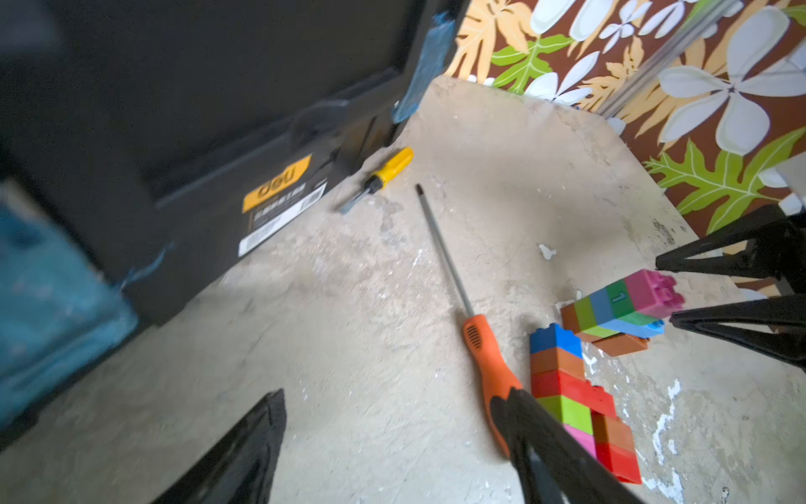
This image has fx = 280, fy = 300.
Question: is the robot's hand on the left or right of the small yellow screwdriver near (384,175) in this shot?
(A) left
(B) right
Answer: B

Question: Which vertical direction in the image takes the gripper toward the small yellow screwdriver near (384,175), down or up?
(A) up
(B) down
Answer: A

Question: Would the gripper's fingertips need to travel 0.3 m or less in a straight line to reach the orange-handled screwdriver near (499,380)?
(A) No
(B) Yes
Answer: B

